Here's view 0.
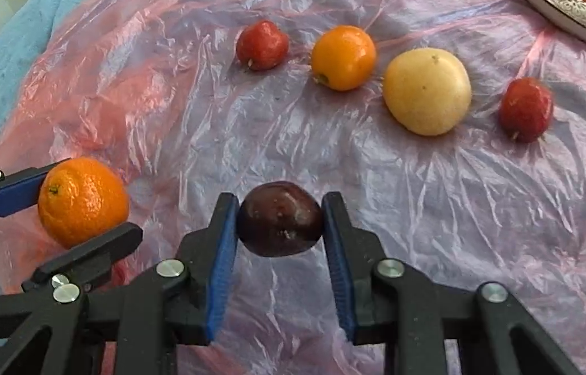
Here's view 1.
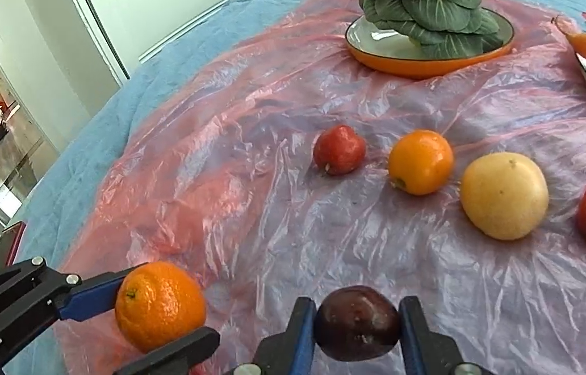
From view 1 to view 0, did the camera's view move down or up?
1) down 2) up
1) down
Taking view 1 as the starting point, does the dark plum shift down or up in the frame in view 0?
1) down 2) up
2) up
